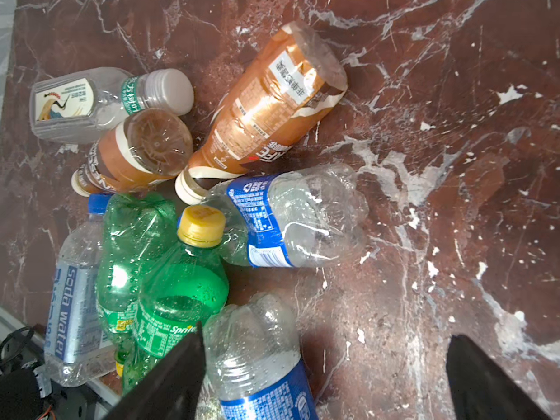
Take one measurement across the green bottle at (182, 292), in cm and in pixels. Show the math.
True size ≈ 14.6 cm
Edge pixels: (124, 391), (224, 223)
Apparent size = √((224 − 124)² + (391 − 223)²) = 196 px
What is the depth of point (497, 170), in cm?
18.3
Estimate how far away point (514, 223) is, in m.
0.178
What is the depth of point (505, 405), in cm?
6.5
